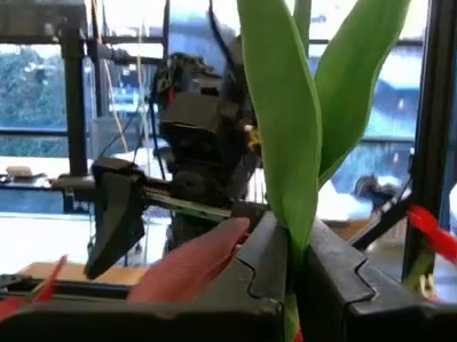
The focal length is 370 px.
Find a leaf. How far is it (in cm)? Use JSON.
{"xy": [367, 34], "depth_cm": 10.1}
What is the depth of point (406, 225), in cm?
59.3
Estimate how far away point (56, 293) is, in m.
0.677
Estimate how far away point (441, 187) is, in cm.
54.2
